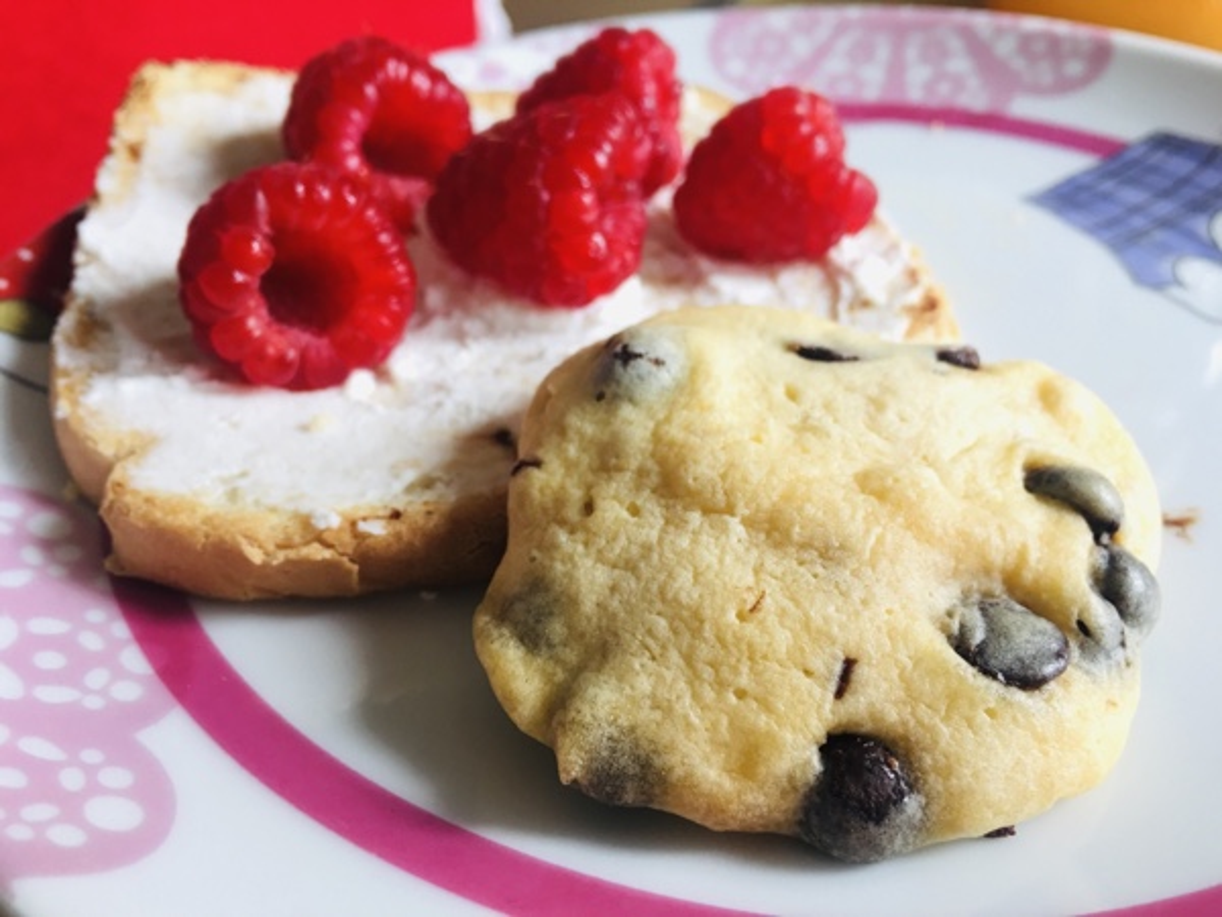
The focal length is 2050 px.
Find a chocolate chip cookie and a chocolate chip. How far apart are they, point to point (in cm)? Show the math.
Chocolate chip cookie: at (823, 581), depth ≈ 16.2 cm
Chocolate chip: at (862, 801), depth ≈ 15.4 cm
Difference in the image plane ≈ 1.6 cm
Depth difference = 16.2 - 15.4 = 0.8 cm
Total distance = √(difference in the image plane² + depth difference²) = √(1.6² + 0.8²) = 1.8 cm
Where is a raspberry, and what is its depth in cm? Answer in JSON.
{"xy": [296, 278], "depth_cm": 19.4}
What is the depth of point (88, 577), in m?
0.18
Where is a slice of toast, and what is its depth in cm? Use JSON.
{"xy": [375, 428], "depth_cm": 18.9}
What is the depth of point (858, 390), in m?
0.17
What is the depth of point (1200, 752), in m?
0.17
